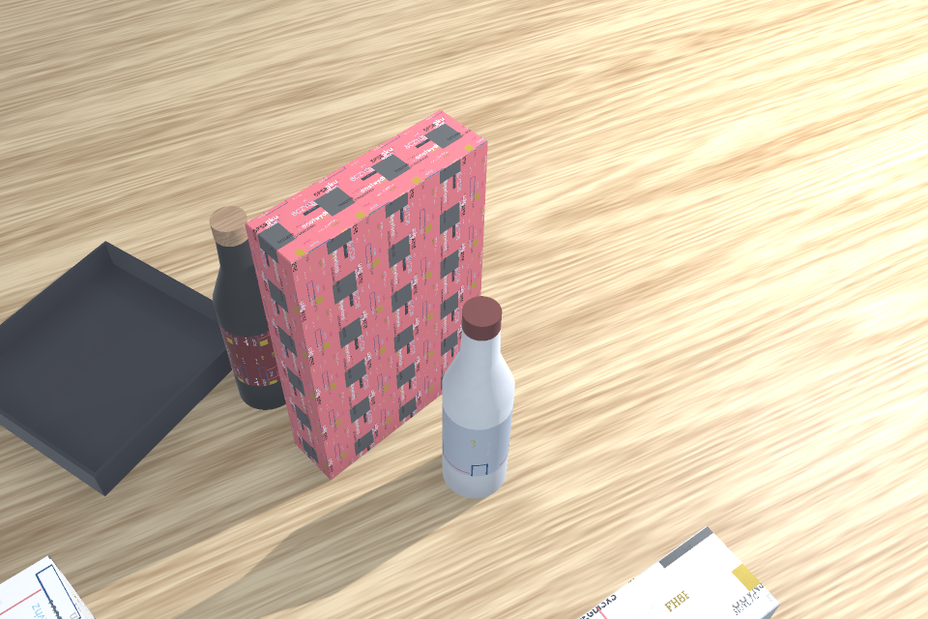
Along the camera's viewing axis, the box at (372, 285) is 28.6 in out.
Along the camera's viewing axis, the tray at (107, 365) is 37.0 in out.
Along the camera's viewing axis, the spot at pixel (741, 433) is 35.6 in out.
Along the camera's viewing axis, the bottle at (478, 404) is 29.3 in out.
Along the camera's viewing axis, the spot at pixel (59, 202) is 43.1 in out.
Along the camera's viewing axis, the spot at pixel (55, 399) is 35.9 in out.
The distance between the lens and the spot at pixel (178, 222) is 42.4 in.
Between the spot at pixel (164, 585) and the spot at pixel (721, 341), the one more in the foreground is the spot at pixel (164, 585).
